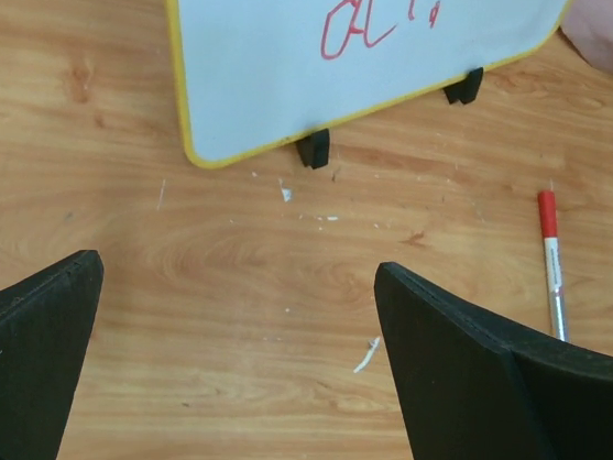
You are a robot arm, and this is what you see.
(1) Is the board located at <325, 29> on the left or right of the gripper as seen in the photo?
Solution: Right
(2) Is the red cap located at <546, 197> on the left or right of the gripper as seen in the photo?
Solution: Right
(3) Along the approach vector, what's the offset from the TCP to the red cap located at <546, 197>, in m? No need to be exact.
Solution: 0.20 m
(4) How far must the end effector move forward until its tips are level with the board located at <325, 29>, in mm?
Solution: 184 mm
